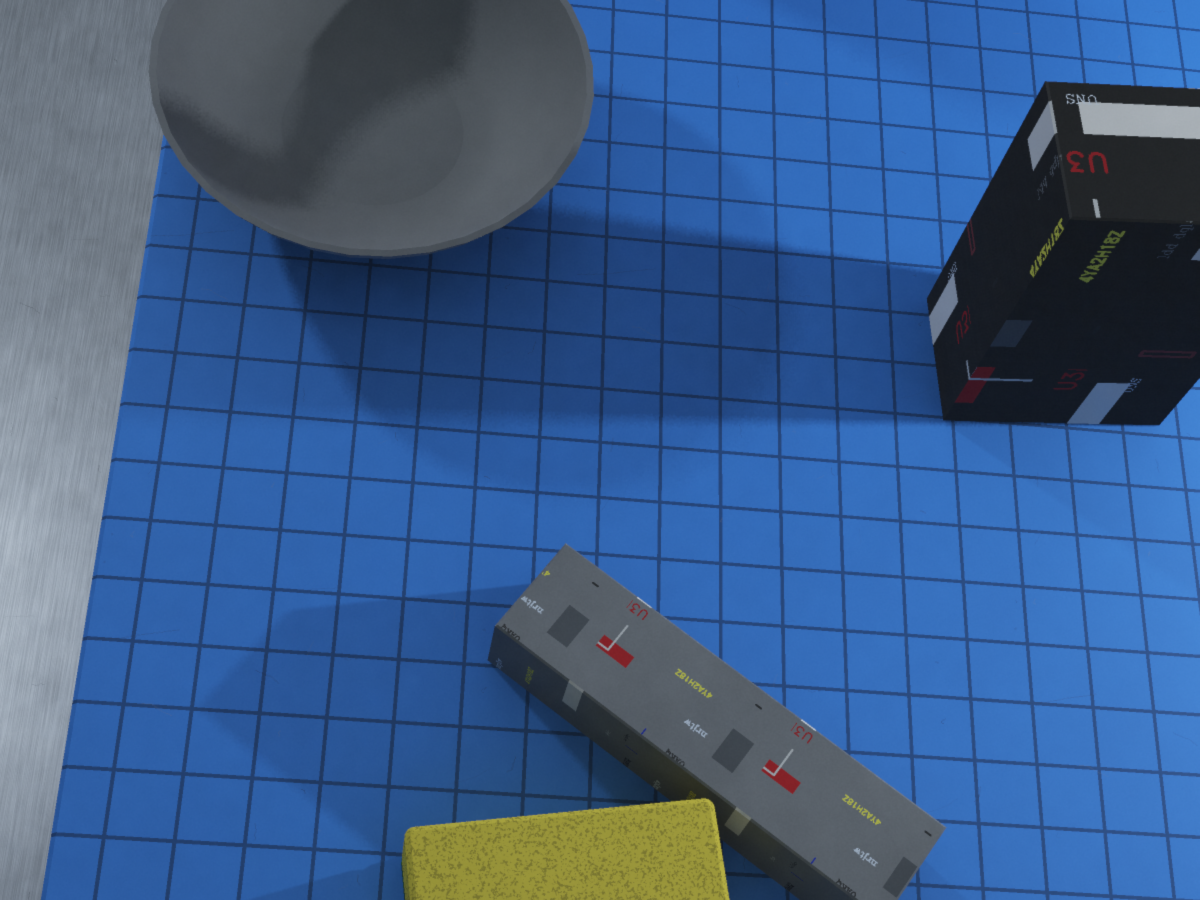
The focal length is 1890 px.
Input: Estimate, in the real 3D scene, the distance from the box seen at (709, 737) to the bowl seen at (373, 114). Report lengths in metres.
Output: 0.321 meters
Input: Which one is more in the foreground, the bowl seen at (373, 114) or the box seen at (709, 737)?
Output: the box
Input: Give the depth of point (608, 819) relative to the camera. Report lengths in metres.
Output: 0.664 meters
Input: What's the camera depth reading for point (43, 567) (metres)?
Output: 1.564 meters
